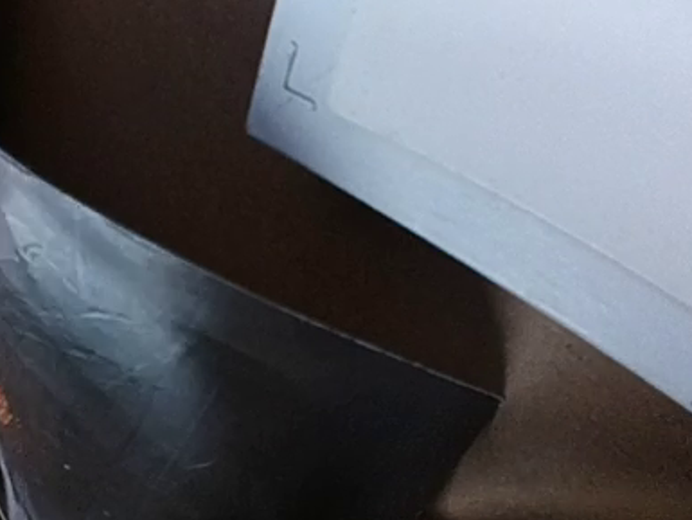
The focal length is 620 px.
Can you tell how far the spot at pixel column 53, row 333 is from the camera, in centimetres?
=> 8.3
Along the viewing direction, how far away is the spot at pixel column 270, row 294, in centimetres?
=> 11.0
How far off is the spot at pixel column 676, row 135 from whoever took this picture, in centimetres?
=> 4.9
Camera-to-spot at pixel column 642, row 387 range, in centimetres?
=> 6.9
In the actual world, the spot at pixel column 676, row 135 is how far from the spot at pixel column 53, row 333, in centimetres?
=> 8.3
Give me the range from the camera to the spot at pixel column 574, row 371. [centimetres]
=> 7.5
